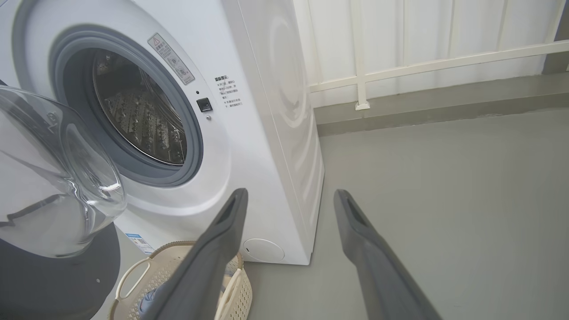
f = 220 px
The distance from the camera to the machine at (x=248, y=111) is 347 mm.
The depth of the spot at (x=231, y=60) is 306 mm.
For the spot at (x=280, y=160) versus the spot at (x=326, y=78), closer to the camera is the spot at (x=280, y=160).
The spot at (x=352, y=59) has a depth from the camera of 1121 mm.
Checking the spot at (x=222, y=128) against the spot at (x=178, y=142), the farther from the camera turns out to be the spot at (x=178, y=142).
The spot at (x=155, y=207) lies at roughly 585 mm from the camera.
